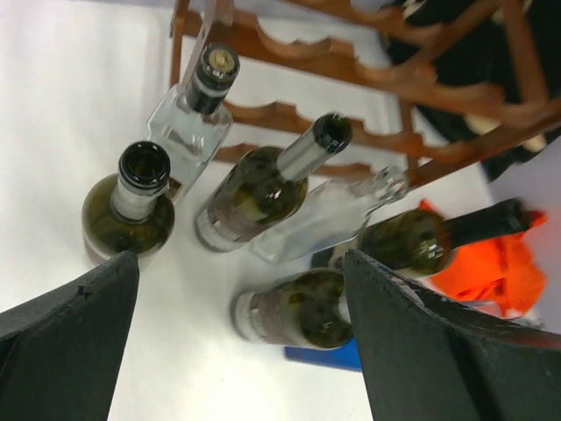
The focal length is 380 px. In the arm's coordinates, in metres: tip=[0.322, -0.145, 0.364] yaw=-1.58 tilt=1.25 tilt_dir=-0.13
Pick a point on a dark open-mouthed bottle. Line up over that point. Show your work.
Dark open-mouthed bottle: at (258, 197)
Going straight down, the gripper lands at: (138, 320)
Error right in the picture: about 0.077 m
Error up in the picture: about 0.098 m
Picture right, in the arm's axes = (cos(yaw), sin(yaw)) = (cos(-1.58), sin(-1.58)) = (-0.009, -1.000)
Picture up, in the arm's axes = (-sin(yaw), cos(yaw)) = (1.000, -0.009)
Move = error right * picture right + error up * picture up = 0.077 * (-0.009, -1.000) + 0.098 * (1.000, -0.009) = (0.097, -0.078) m
New position = tip + move = (0.322, -0.145) + (0.097, -0.078) = (0.419, -0.223) m
Length of the move = sqrt(0.097^2 + (-0.078)^2) = 0.124 m
Lined up before the move (within 0.02 m)? 0.124 >= 0.02, so no
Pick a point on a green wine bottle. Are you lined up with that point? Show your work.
Green wine bottle: at (128, 210)
Going straight down, the gripper lands at: (138, 320)
Error right in the picture: about -0.038 m
Error up in the picture: about 0.054 m
Picture right, in the arm's axes = (cos(yaw), sin(yaw)) = (cos(-1.58), sin(-1.58)) = (-0.009, -1.000)
Picture up, in the arm's axes = (-sin(yaw), cos(yaw)) = (1.000, -0.009)
Move = error right * picture right + error up * picture up = -0.038 * (-0.009, -1.000) + 0.054 * (1.000, -0.009) = (0.054, 0.038) m
New position = tip + move = (0.322, -0.145) + (0.054, 0.038) = (0.376, -0.107) m
Length of the move = sqrt(0.054^2 + 0.038^2) = 0.066 m
Lined up (within 0.02 m)? 0.066 >= 0.02, so no
